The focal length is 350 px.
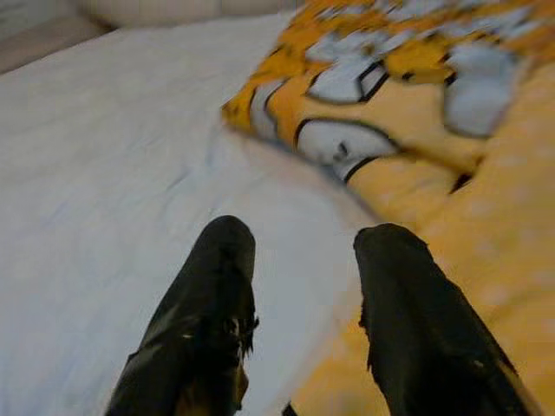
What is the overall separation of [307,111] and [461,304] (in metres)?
0.28

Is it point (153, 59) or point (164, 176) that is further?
point (153, 59)

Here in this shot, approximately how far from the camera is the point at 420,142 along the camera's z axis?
0.26m

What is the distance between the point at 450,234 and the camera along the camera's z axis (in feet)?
0.67

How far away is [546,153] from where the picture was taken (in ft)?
0.72

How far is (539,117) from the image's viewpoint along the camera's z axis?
0.813 ft

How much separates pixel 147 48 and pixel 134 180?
670 mm

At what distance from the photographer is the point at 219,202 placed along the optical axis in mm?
334

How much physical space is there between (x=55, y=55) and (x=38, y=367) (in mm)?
1078

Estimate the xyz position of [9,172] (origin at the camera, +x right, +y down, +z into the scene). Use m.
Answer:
(-0.360, -0.044, 0.469)

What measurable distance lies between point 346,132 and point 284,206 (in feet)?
0.27

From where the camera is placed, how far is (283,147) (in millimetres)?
391

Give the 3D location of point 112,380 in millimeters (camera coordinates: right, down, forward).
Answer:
(-105, 112, 222)

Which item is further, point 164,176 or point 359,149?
point 164,176

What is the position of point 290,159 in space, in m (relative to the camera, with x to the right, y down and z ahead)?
(0.015, -0.047, 0.368)

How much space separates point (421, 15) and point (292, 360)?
0.74 meters

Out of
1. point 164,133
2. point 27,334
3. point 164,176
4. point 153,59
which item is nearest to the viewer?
point 27,334

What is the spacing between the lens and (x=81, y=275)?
29.2 centimetres

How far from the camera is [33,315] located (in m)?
0.27

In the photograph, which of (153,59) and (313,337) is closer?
(313,337)

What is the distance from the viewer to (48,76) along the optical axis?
853 mm

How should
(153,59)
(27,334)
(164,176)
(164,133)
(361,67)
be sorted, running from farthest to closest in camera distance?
1. (153,59)
2. (164,133)
3. (164,176)
4. (361,67)
5. (27,334)
